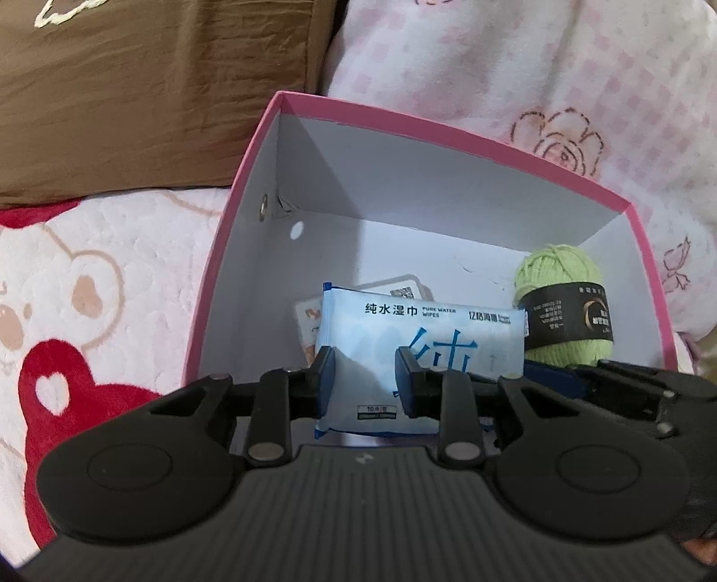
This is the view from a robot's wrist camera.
> Please estimate how far the pink box seen at (448, 130) lies from the bear-patterned blanket seen at (90, 291).
around 266 millimeters
> Please estimate how far the brown pillow seen at (148, 90) lies from the pale blue wet wipes pack seen at (421, 345).
around 233 millimeters
> Please estimate how far the pink flowered blanket seen at (560, 81) lies from pixel (128, 136).
around 321 millimeters
